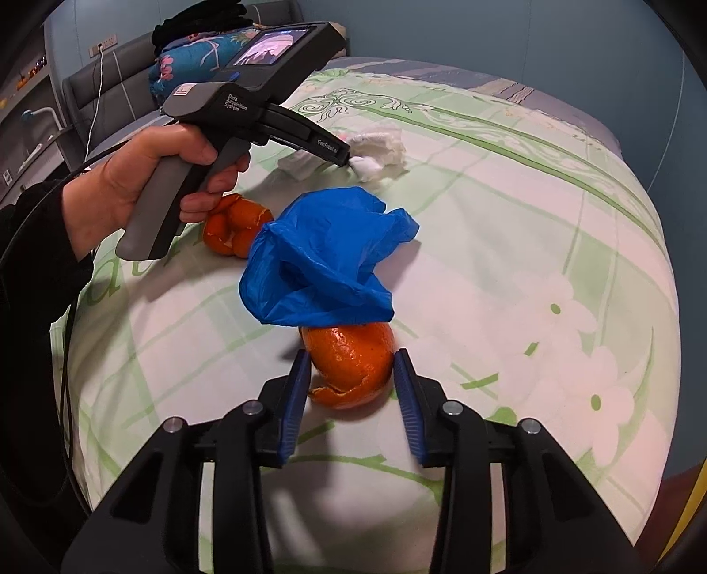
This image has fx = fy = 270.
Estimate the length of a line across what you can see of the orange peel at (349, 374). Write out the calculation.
Actual span ≈ 3.6 cm
Edge pixels: (347, 325), (352, 408)
Apparent span = sqrt((352 - 347)^2 + (408 - 325)^2) = 83 px
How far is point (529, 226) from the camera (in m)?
0.188
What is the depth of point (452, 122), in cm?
33.5
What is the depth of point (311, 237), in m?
0.136
